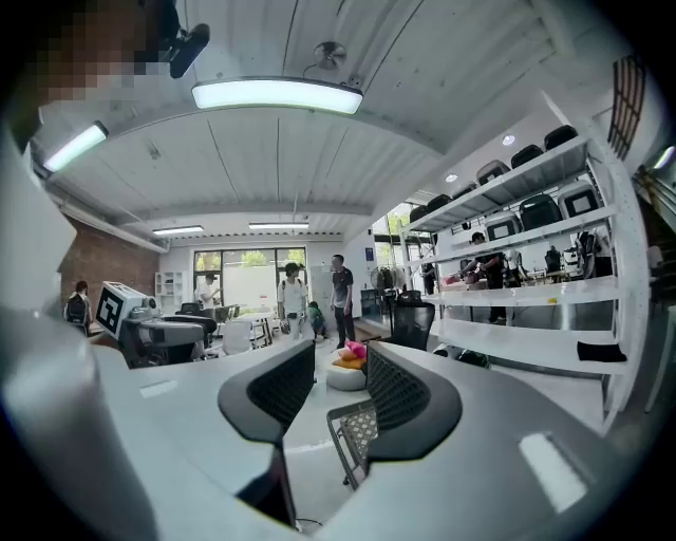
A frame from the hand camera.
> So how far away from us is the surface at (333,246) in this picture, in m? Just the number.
4.97
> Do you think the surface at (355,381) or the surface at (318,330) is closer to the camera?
surface at (355,381)
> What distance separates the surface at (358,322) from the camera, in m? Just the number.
4.11
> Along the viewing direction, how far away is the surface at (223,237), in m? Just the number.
3.97
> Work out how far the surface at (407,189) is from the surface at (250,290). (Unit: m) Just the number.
4.63
